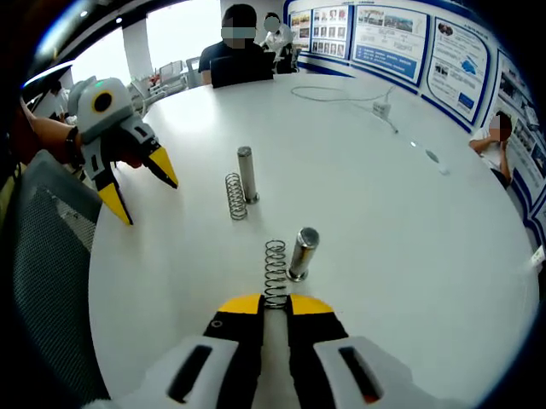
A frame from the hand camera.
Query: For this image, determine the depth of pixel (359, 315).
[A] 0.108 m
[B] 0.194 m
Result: A
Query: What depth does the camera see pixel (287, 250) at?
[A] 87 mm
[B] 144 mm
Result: B
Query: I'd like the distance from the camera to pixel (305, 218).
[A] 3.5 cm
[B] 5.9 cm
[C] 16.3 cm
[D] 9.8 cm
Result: C
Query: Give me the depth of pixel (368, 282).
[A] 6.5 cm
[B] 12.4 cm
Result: B
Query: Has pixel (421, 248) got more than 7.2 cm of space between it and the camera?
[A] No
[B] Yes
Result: B
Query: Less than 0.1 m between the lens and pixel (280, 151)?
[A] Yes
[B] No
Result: B
